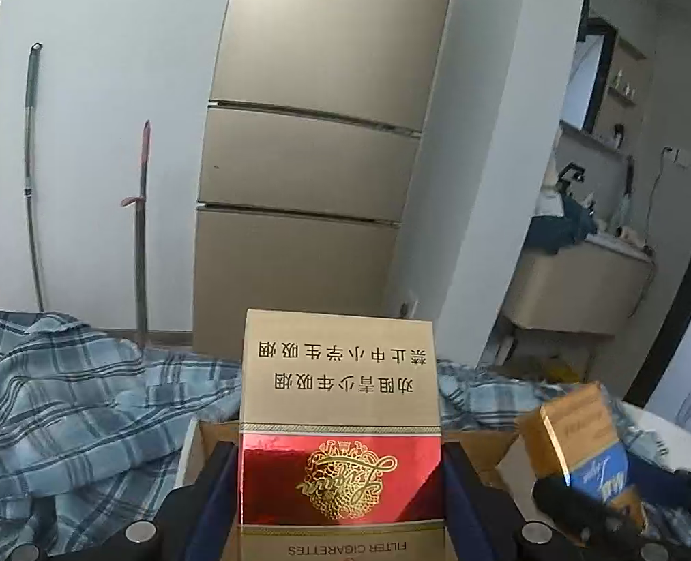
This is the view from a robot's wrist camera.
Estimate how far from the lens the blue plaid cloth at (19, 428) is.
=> 20.1 centimetres.
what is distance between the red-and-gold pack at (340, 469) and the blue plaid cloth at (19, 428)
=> 24.0 centimetres.
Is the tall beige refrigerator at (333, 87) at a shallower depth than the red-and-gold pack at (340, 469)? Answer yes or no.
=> No.
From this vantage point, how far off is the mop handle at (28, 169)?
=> 118.0 centimetres.
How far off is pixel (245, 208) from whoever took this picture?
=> 100.1 centimetres.
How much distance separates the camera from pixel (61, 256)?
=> 135.1 centimetres.
